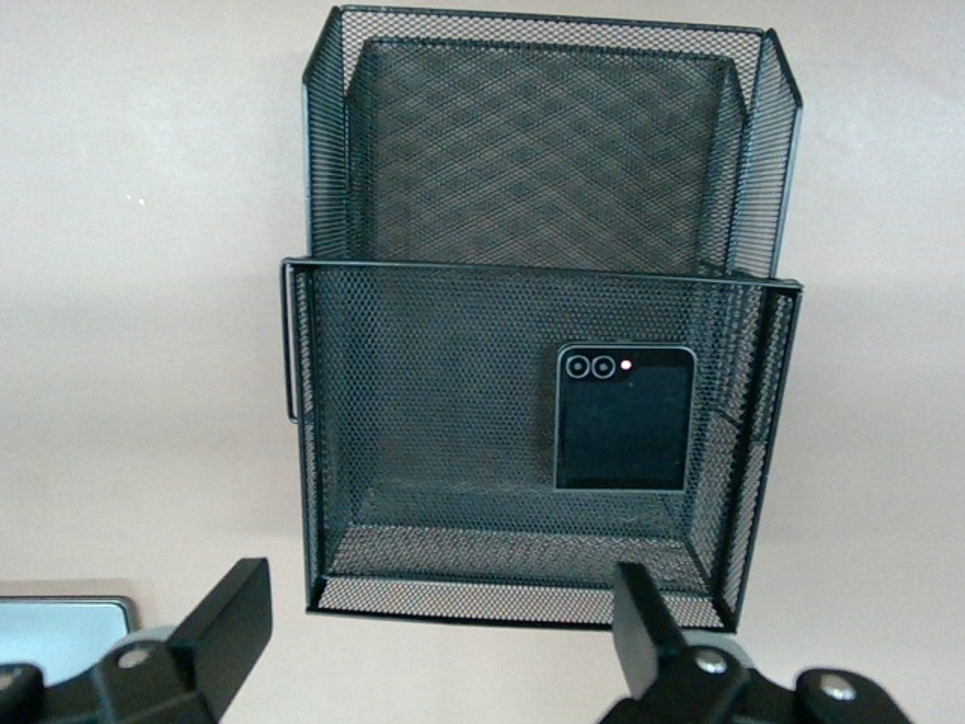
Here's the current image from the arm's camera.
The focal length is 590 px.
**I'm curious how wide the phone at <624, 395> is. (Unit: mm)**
70

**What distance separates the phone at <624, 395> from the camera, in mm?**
304

